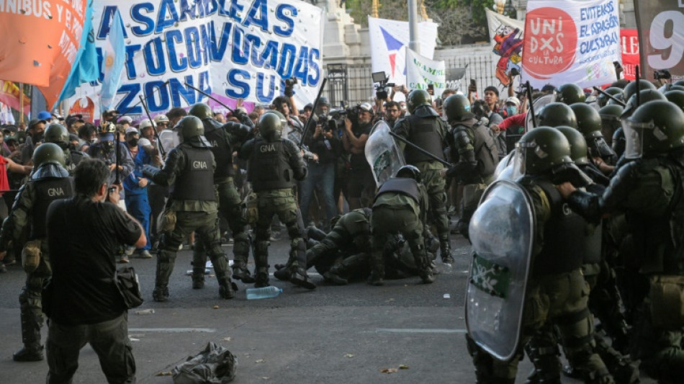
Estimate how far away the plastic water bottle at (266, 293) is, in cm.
1016.4
